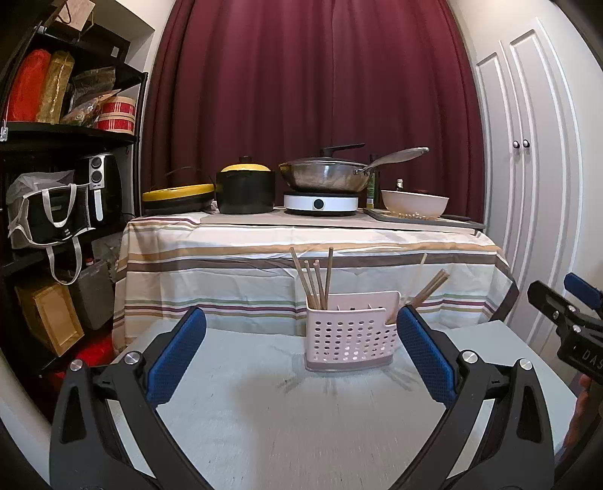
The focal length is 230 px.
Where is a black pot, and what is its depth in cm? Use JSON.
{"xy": [245, 186], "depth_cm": 72.0}
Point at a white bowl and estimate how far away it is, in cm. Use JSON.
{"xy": [403, 203], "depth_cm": 63.7}
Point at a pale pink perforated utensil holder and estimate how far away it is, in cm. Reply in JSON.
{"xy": [348, 336], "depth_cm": 38.7}
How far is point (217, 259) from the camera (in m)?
0.596
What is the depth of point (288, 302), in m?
0.608
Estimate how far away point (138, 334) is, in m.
0.587
